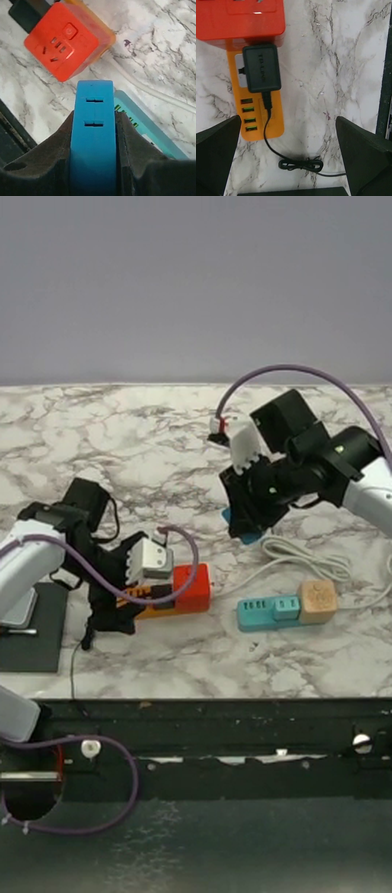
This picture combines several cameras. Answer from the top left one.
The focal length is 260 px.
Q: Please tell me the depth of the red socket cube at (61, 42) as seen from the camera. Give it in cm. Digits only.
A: 25.1
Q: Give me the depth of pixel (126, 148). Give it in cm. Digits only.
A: 8.9
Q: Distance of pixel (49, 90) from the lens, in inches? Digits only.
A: 14.8
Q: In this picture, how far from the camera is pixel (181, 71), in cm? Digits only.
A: 31.4
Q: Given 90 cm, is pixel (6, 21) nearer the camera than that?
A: yes
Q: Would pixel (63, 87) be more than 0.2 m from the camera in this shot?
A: yes
